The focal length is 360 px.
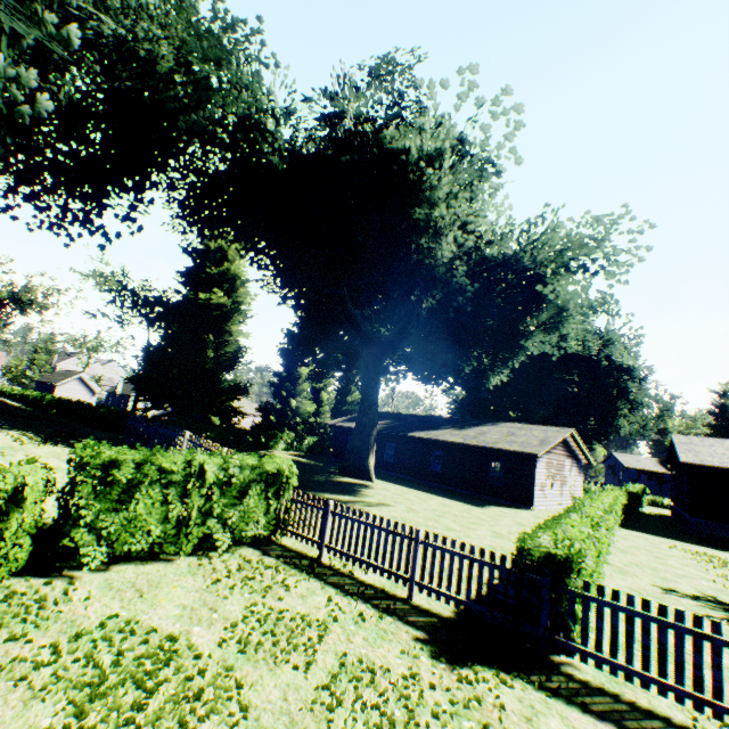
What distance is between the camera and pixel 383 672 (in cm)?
502

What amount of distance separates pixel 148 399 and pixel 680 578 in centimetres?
4264

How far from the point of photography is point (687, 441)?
2706 cm

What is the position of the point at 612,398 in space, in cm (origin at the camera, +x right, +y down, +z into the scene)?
(2627, 356, 3866)

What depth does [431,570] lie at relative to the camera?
24.6ft

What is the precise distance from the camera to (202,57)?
15328mm

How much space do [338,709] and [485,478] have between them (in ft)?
77.5

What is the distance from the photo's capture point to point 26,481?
19.7ft

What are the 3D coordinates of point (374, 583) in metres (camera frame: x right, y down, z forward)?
(0.21, 4.84, 8.04)

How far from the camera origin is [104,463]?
688cm

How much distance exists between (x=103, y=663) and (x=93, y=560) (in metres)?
3.01

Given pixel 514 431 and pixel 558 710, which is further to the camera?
pixel 514 431

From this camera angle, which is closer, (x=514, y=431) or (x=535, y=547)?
(x=535, y=547)

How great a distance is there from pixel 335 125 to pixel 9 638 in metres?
23.1

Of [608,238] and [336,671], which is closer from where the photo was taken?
[336,671]

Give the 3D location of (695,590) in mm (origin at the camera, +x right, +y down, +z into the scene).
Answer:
(10255, 7008, 11297)

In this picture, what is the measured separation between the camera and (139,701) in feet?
12.8

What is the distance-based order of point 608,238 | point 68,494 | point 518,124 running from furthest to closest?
point 518,124, point 608,238, point 68,494

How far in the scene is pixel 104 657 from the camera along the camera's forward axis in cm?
453

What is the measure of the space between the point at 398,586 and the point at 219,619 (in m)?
3.96

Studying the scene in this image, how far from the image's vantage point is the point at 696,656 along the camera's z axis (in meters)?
5.14

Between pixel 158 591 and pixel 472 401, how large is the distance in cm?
4491

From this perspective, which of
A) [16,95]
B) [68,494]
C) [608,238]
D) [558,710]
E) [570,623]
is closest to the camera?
[558,710]
